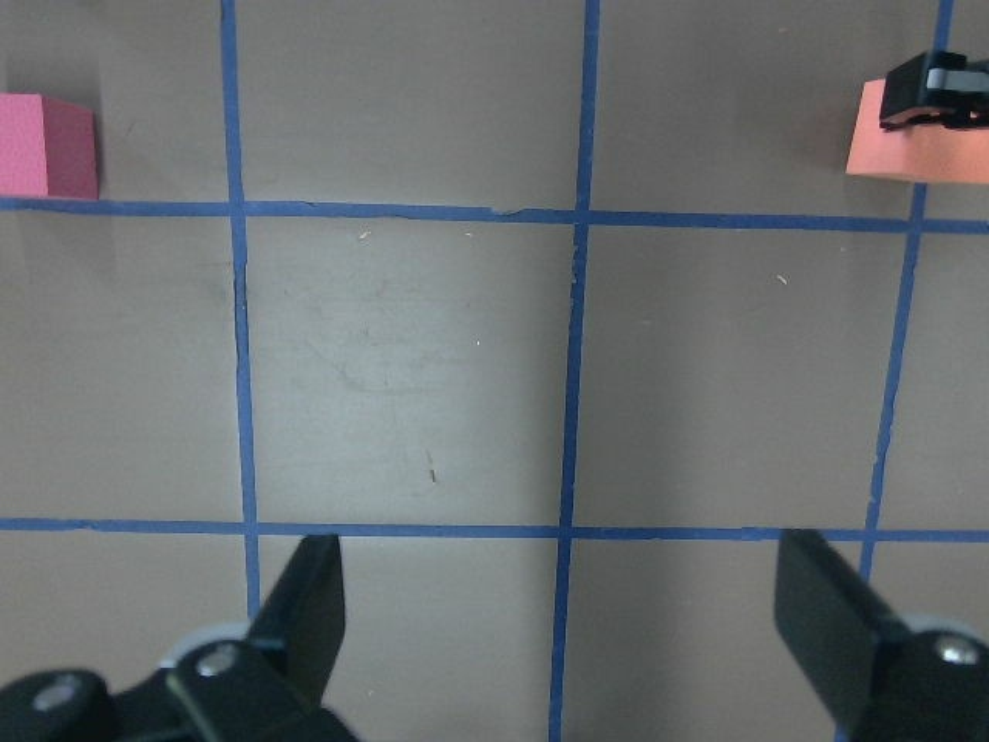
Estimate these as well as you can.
**Which way is the orange block at pixel x=932, y=153, left or right of the gripper jaws?
Options: right | left**
right

**How far should the fingers shift up or down, in the wrist frame, to be in line with the orange block at pixel x=932, y=153?
Options: up 0.109 metres | down 0.109 metres**
up 0.109 metres

**Would the hand remain short of the orange block at pixel x=932, y=153 following a 0.6 metres forward move along its axis?
Options: Yes | No**
No

